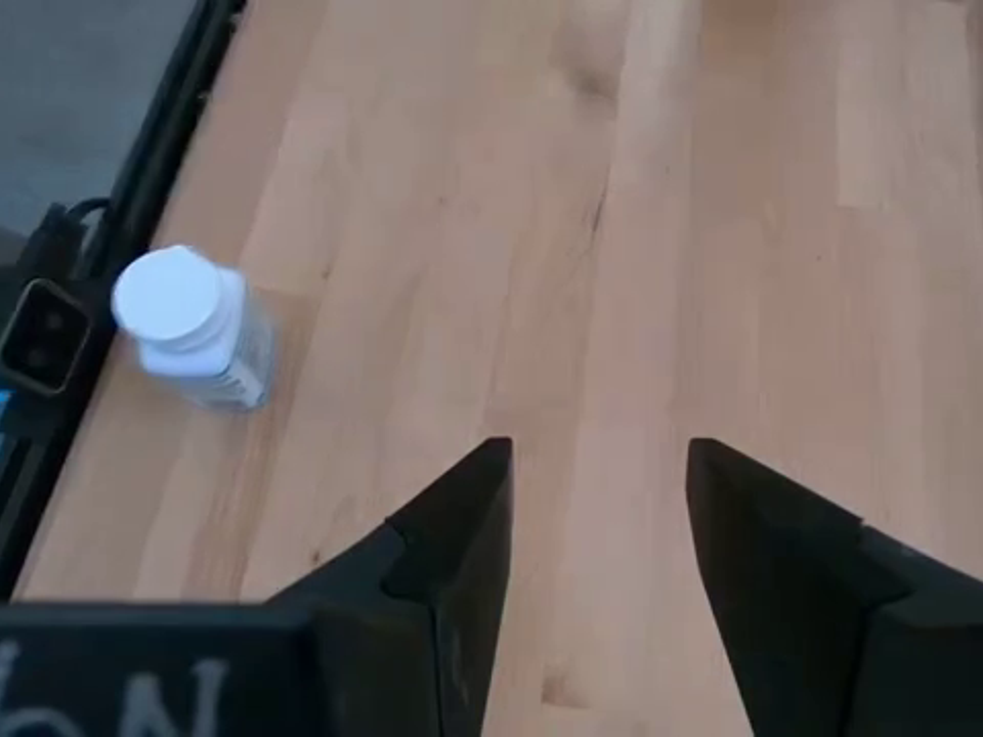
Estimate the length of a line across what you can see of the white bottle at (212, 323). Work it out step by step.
Physical size ≈ 5.2 cm
Edge pixels: (141, 364), (255, 299)
Size in the image = √((255 − 141)² + (364 − 299)²) = 131 px
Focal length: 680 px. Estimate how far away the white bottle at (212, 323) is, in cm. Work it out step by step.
Distance from the camera = focal length × physical size ÷ size in the image = 680 × 5.2 ÷ 131 = 27.0 cm
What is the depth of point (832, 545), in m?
0.072
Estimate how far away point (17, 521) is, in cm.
29.9
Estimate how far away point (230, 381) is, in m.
0.291
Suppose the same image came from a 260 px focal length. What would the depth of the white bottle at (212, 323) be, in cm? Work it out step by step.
Distance from the camera = focal length × physical size ÷ size in the image = 260 × 5.2 ÷ 131 = 10.3 cm
